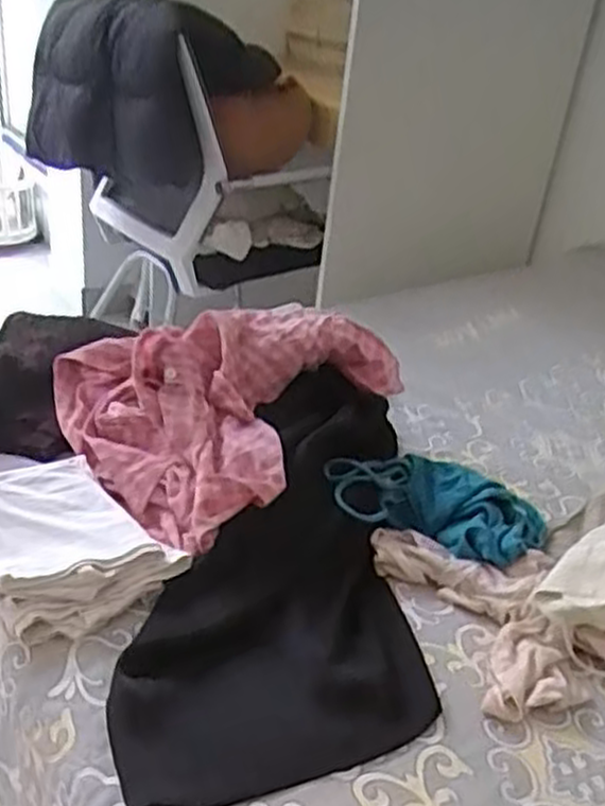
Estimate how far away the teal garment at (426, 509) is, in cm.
97.3
